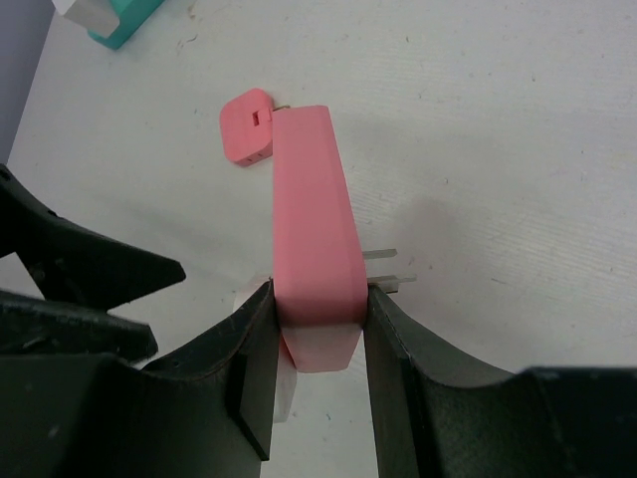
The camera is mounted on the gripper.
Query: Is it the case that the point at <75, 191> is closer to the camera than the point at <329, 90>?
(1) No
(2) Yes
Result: (1)
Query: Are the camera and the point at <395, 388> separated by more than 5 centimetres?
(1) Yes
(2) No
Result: (1)
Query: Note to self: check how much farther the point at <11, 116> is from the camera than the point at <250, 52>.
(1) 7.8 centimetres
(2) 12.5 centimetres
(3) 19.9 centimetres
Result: (3)
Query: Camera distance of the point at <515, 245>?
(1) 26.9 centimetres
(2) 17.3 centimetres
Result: (1)
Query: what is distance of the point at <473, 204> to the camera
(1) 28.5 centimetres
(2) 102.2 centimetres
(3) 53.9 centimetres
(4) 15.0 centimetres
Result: (1)
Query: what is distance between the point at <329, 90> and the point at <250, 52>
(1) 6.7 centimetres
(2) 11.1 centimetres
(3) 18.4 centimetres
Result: (2)
